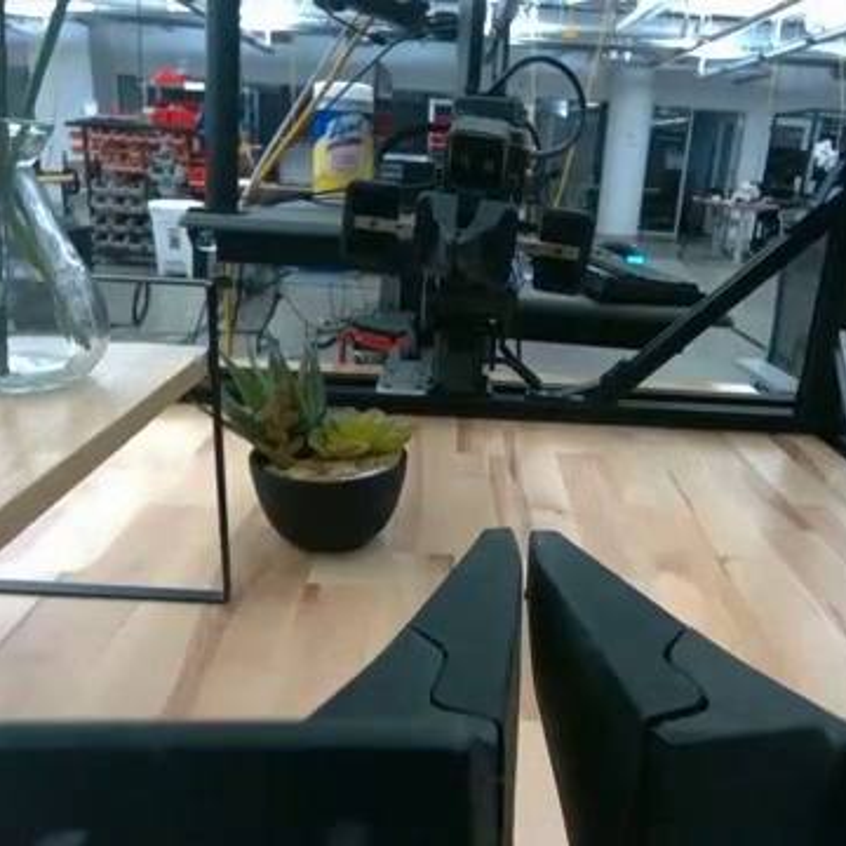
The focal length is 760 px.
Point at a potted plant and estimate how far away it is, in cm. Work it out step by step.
Location: (332, 450)
Edges: (297, 371), (366, 543)
Apparent span = √((366 - 297)² + (543 - 371)²) = 185 px
Actual span ≈ 12.9 cm
Distance from the camera = focal length · actual span / apparent span = 760 · 12.9 / 185 = 53.0 cm
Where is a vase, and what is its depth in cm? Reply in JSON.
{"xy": [12, 316], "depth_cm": 31.3}
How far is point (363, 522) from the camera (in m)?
0.52
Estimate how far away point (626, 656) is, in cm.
6.8
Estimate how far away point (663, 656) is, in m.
0.07
